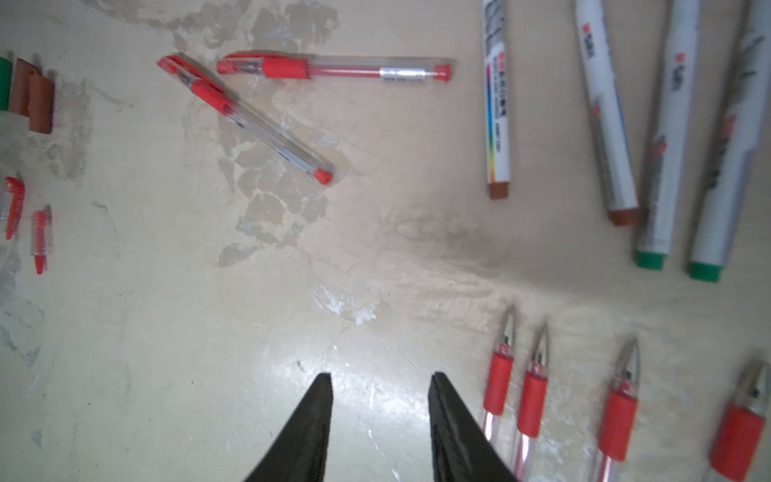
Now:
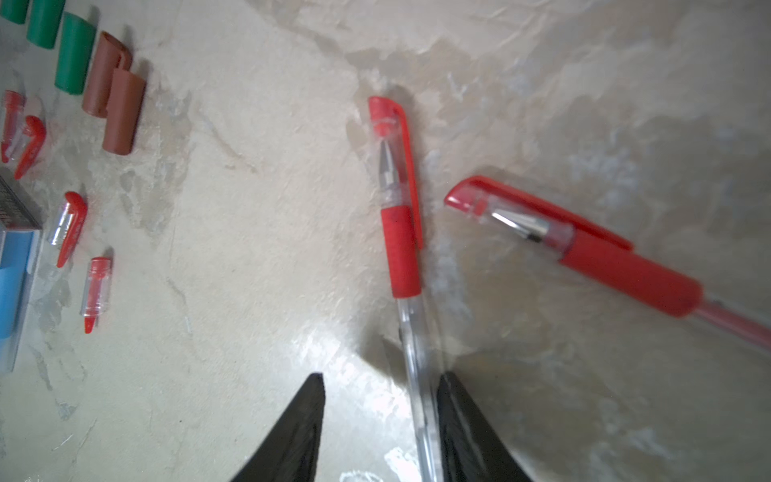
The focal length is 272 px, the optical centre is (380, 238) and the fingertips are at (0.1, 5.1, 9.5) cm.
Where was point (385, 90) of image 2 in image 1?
[187, 35]
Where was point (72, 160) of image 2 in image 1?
[7, 159]
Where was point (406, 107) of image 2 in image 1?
[198, 39]
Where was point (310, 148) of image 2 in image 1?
[159, 79]
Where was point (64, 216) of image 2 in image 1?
[7, 195]
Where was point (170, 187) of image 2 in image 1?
[82, 141]
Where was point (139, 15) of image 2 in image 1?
[42, 45]
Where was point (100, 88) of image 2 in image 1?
[22, 95]
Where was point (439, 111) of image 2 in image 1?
[212, 36]
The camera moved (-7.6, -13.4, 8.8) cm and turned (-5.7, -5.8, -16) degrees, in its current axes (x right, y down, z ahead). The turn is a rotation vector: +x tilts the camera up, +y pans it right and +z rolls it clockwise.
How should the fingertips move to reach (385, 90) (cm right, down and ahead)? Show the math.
Match in image 1: (187, 35)
Lens distortion: small, but non-square pixels can throw off triangulation
Estimated depth ≈ 10.2 cm
Right of the camera ≈ 0.2 cm
Down from the camera ≈ -5.2 cm
From the fingertips = (right, down, depth) - fingertips = (0.2, -5.2, 10.2) - (0.1, 5.1, 9.5) = (0.1, -10.3, 0.7) cm
Is that point where the fingertips would close? no
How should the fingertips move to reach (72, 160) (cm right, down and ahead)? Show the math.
Match in image 1: (7, 159)
Lens distortion: small
Without the rotation = (7, 159) rotated by (5.7, 5.8, 16) degrees = (97, 49)
Disparity in y = 49 - 160 = -111 px
Pixels from centre = 49 - 238 = -189 px
Depth = (focal length · move down - pixels from centre · move ahead) / disparity = (272 · (-13.4) - (-189) · 8.8) / (-111) = (-3644.8 - (-1663.2)) / (-111) = -1981.6 / (-111) = 17.9 cm
Right of the camera ≈ -20.4 cm
Down from the camera ≈ -4.8 cm
From the fingertips = (right, down, depth) - fingertips = (-20.4, -4.8, 17.9) - (0.1, 5.1, 9.5) = (-20.5, -9.9, 8.4) cm
Is that point where the fingertips would close? no
